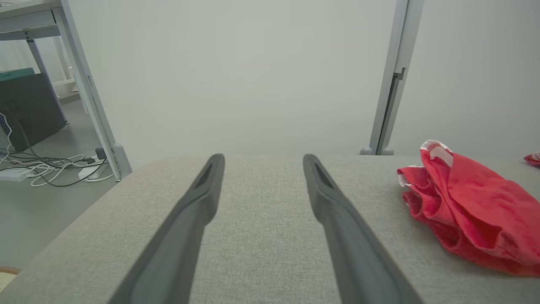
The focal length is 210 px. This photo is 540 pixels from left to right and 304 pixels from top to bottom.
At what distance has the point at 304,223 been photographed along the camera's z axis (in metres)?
0.267

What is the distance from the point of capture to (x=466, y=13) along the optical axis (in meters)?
0.516

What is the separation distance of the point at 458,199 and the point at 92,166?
5.105ft

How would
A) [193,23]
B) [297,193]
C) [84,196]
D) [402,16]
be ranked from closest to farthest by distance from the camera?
[297,193] < [402,16] < [193,23] < [84,196]

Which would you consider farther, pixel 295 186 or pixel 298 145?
pixel 298 145

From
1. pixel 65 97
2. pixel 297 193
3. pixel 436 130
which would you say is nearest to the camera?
pixel 297 193

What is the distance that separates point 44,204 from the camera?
0.946m

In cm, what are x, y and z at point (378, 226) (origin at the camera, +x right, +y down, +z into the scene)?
(13.6, 9.9, 25.5)

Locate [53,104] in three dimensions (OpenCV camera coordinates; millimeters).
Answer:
(-1769, -355, 1621)

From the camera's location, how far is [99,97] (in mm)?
754

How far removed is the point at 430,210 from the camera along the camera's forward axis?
0.717 ft

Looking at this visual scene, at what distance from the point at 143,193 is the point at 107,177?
1009 mm

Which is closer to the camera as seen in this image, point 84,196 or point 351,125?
point 351,125

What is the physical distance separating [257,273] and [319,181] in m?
0.179

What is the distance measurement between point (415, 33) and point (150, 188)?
0.752 meters

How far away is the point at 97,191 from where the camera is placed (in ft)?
3.345

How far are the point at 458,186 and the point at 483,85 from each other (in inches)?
23.49

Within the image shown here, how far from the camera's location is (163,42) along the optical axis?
63.7 centimetres

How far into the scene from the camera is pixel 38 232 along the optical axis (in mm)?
800

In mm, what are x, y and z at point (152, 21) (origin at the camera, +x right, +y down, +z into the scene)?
(-350, -380, 610)

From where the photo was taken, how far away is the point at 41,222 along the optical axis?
849 mm

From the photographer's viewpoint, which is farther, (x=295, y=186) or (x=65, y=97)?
(x=65, y=97)

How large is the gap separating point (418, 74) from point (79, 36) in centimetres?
108.1
